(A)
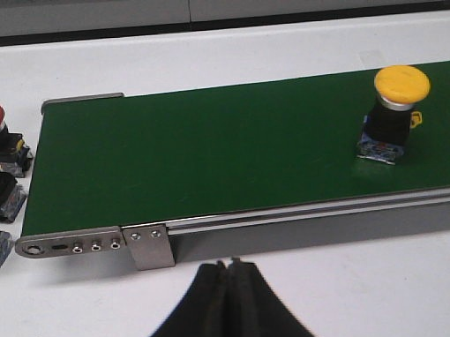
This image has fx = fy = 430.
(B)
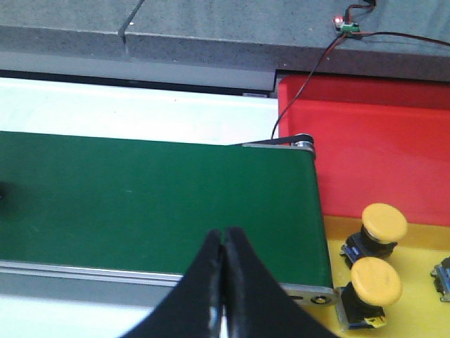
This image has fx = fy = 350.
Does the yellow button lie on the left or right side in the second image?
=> right
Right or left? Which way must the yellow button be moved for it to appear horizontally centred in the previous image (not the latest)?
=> left
